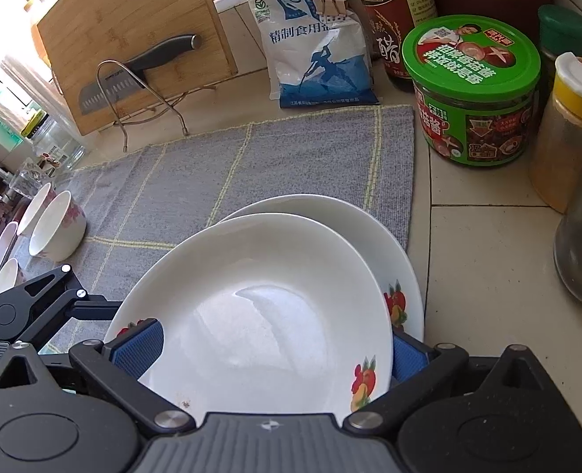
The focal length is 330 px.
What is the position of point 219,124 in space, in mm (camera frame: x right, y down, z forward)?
(-91, -146, 403)

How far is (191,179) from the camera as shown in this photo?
36.1 centimetres

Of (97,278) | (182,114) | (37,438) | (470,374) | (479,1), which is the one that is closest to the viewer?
(37,438)

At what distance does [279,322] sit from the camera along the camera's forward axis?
0.164 metres

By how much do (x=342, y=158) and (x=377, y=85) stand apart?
11.3 centimetres

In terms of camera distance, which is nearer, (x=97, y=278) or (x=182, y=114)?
(x=97, y=278)

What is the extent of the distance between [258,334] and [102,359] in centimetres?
9.9

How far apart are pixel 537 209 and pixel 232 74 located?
34.2 cm

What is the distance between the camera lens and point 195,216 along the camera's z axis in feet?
1.056

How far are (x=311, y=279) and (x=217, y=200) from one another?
19.0 centimetres

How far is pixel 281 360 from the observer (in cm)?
15.4

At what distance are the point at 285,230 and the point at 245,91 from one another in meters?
0.337

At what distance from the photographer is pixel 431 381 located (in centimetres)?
7.0

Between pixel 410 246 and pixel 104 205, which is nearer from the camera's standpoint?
pixel 410 246

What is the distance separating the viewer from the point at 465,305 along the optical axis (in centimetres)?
17.9

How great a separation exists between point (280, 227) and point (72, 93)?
0.539 m

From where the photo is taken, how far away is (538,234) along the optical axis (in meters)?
0.177

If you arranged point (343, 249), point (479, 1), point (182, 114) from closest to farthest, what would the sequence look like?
point (343, 249) → point (479, 1) → point (182, 114)

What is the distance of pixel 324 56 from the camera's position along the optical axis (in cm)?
29.2

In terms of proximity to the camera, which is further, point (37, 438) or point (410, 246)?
point (410, 246)

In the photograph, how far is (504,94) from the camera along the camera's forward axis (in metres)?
0.155

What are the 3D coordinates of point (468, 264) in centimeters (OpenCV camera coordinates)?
(11.6, 1.7, 19.1)

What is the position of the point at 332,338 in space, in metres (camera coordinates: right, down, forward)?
(0.019, 0.046, 0.144)
